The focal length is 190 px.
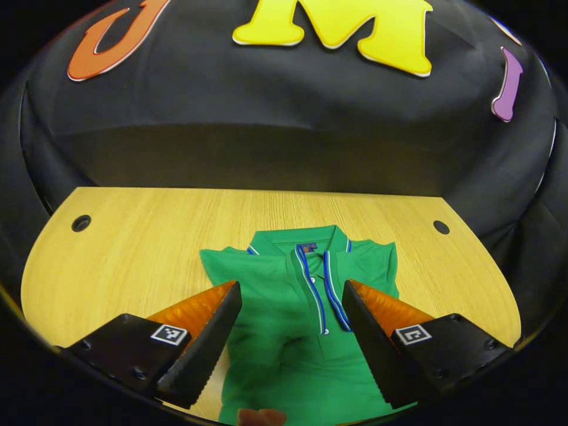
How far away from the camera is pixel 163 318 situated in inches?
2.80

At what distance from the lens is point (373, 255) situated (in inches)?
11.81

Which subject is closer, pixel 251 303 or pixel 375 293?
pixel 375 293

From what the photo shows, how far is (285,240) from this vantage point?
0.321 meters

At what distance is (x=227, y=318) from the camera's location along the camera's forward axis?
101mm

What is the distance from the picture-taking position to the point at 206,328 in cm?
7.4

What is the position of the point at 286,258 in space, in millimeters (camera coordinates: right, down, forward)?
(3, 78, 280)

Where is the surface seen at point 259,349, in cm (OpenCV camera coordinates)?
(-3.5, 19.0, 17.5)

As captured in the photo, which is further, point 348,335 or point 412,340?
point 348,335

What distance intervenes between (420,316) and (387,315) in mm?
20

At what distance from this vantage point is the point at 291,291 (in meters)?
0.243

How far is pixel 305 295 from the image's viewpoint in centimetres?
23.8

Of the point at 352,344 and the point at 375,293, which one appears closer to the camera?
the point at 375,293

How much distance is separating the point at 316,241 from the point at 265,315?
0.167m

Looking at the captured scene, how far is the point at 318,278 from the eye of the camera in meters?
0.265

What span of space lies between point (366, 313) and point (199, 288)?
0.782 feet

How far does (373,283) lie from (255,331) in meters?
0.201
